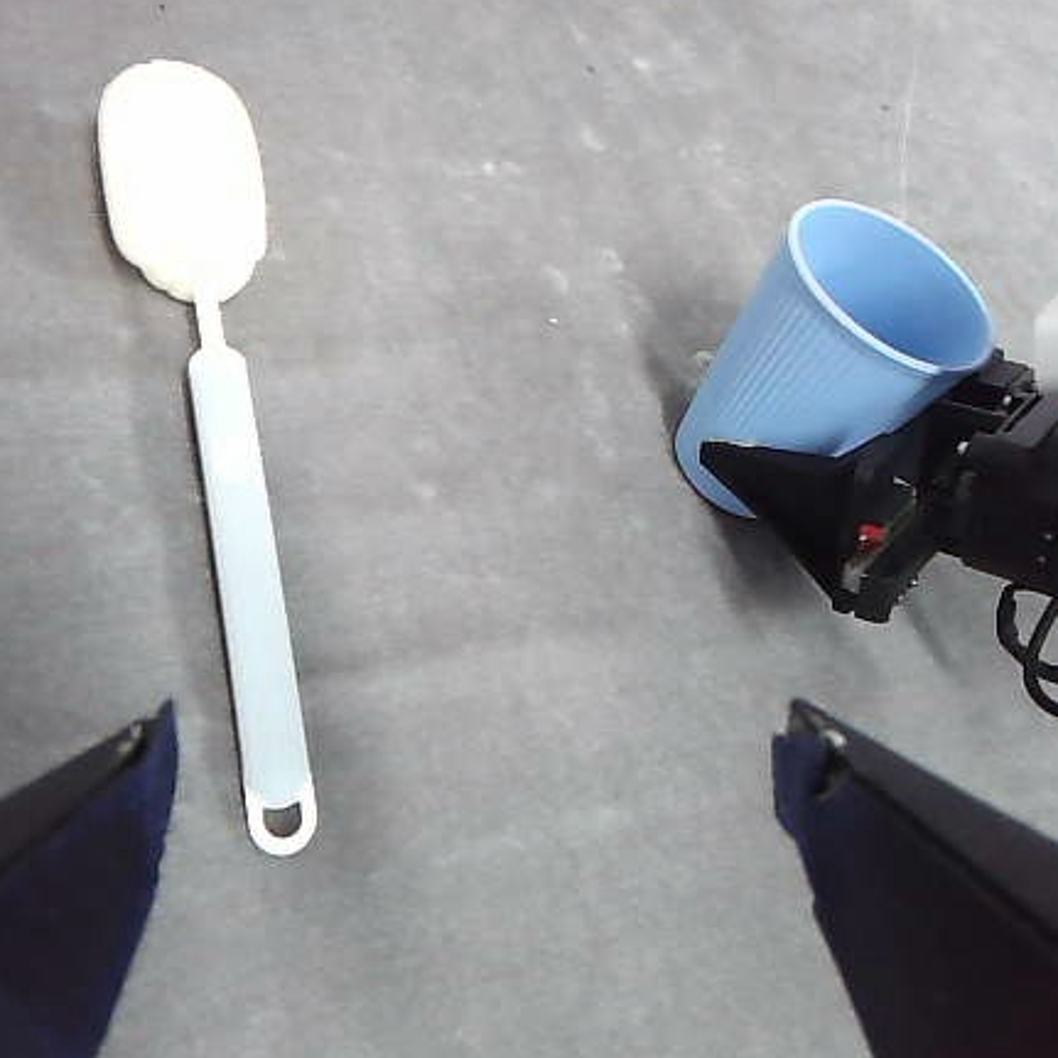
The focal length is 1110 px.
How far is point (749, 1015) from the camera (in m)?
0.344
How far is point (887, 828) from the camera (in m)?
0.104
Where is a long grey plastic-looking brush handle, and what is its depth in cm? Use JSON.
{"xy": [273, 747], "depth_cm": 31.5}
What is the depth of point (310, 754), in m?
0.332
